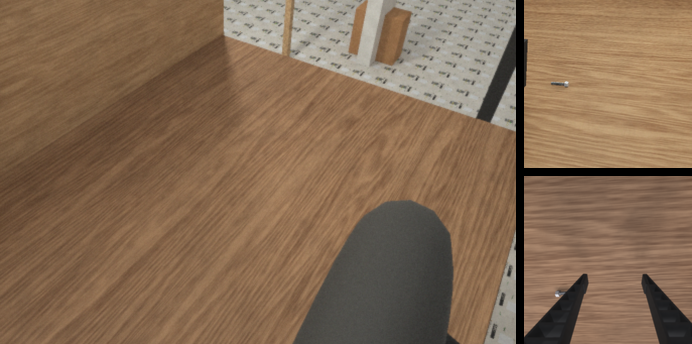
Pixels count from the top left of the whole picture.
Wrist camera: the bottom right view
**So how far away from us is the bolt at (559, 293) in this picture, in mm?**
203

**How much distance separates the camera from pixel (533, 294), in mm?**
218

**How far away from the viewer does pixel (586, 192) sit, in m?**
0.129

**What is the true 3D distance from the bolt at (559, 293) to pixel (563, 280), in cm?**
2.6

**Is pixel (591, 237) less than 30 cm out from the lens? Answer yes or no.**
yes

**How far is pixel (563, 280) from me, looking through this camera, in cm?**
19.6

